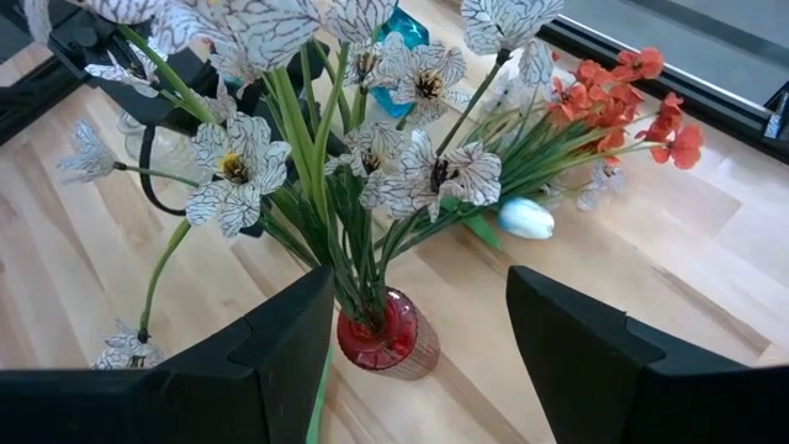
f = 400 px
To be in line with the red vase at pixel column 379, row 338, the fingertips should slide 1.9 centimetres to the left.
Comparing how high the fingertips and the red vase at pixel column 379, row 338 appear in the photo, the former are higher.
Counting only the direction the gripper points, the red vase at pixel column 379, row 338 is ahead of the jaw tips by 9.7 centimetres.
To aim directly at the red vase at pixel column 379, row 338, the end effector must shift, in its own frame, down.
